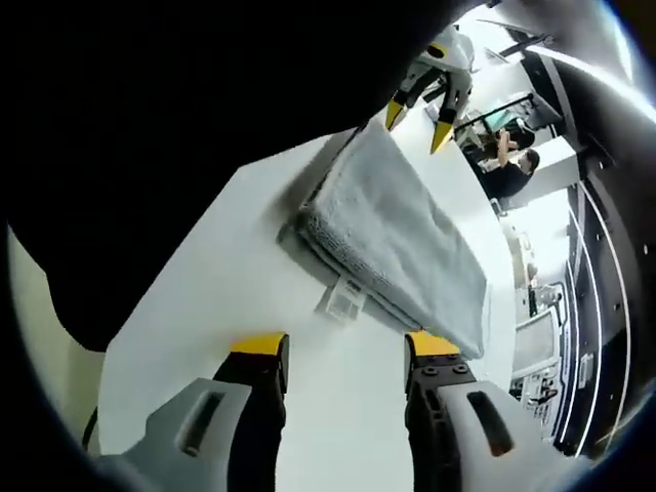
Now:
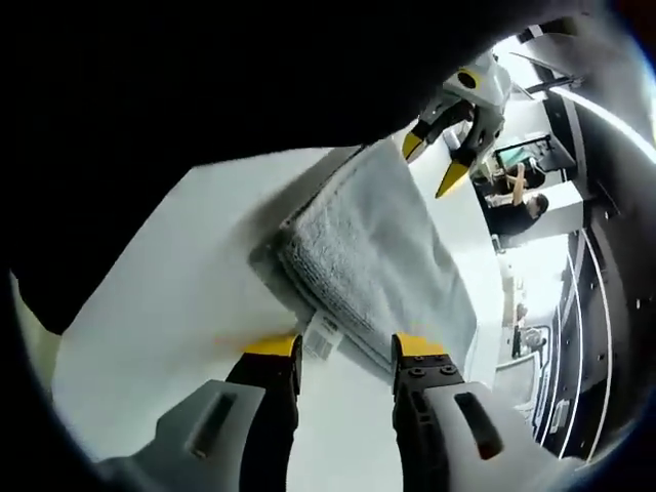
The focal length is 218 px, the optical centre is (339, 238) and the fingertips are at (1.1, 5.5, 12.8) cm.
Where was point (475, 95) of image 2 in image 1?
[444, 63]
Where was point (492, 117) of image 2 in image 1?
[463, 79]
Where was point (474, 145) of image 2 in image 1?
[451, 104]
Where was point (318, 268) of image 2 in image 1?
[338, 236]
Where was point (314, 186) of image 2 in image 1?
[322, 169]
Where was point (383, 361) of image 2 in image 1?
[404, 315]
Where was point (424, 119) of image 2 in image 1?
[402, 89]
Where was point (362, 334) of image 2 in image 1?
[382, 291]
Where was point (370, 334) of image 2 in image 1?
[388, 289]
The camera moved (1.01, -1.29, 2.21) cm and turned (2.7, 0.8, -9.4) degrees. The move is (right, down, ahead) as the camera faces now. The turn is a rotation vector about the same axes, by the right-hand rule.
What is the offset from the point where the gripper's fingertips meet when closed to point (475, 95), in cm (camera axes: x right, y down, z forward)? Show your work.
In image 1: (444, 63)
Lens distortion: too large to triangulate
Estimated depth ≈ 14.0 cm
Right of the camera ≈ 12.6 cm
Down from the camera ≈ -13.3 cm
From the fingertips = (right, down, depth) - fingertips = (12.6, -13.3, 14.0) - (1.1, 5.5, 12.8) = (11.5, -18.8, 1.2) cm
If I closed now, would that point be between the fingertips? no
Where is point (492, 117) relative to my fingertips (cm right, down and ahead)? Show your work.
In image 1: (463, 79)
Lens distortion: too large to triangulate
Estimated depth ≈ 15.5 cm
Right of the camera ≈ 15.6 cm
Down from the camera ≈ -12.4 cm
From the fingertips = (right, down, depth) - fingertips = (15.6, -12.4, 15.5) - (1.1, 5.5, 12.8) = (14.5, -17.9, 2.7) cm
If I closed now, would that point be between the fingertips? no
